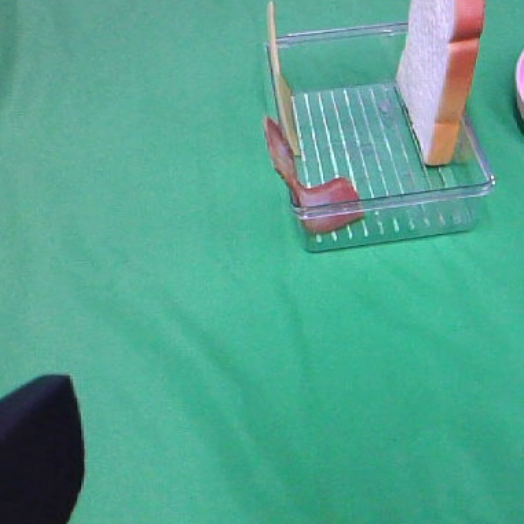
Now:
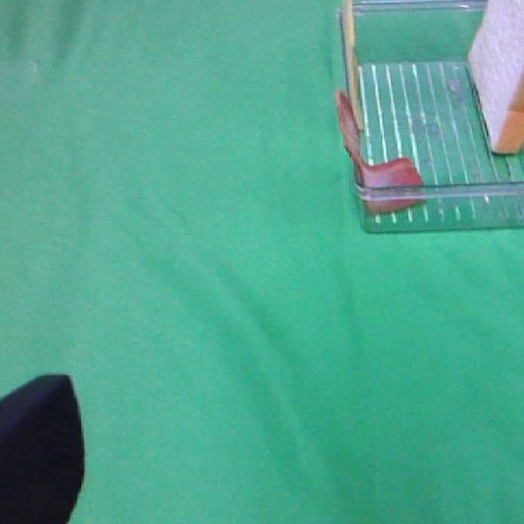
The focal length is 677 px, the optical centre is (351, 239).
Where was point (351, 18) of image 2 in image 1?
[275, 50]
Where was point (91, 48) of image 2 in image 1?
[24, 101]
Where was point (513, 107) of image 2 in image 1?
[439, 120]
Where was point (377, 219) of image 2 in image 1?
[318, 238]
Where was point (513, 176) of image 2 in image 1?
[447, 184]
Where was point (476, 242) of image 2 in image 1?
[416, 251]
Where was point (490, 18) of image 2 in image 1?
[411, 39]
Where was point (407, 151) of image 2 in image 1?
[344, 172]
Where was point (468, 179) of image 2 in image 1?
[403, 190]
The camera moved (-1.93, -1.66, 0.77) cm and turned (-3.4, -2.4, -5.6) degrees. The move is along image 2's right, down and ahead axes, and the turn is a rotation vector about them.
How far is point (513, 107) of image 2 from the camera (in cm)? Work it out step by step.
Match in image 1: (439, 120)
Lens distortion: small
With the camera's turn undone = (439, 120) rotated by (3.4, 2.4, 5.6) degrees = (483, 88)
Disparity in x = 483 - 513 = -30 px
Pixels from centre = 483 - 351 = 132 px
Depth = (focal length * move right - pixels from centre * move ahead) / disparity = (677 * (-1.93) - 132 * 0.77) / (-30) = (-1306.61 - 101.64) / (-30) = -1408.25 / (-30) = 46.9 cm
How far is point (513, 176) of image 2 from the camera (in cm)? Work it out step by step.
Match in image 1: (447, 184)
Lens distortion: small
With the camera's turn undone = (447, 184) rotated by (3.4, 2.4, 5.6) degrees = (484, 154)
Disparity in x = 484 - 513 = -29 px
Pixels from centre = 484 - 351 = 133 px
Depth = (focal length * move right - pixels from centre * move ahead) / disparity = (677 * (-1.93) - 133 * 0.77) / (-29) = (-1306.61 - 102.41) / (-29) = -1409.02 / (-29) = 48.6 cm
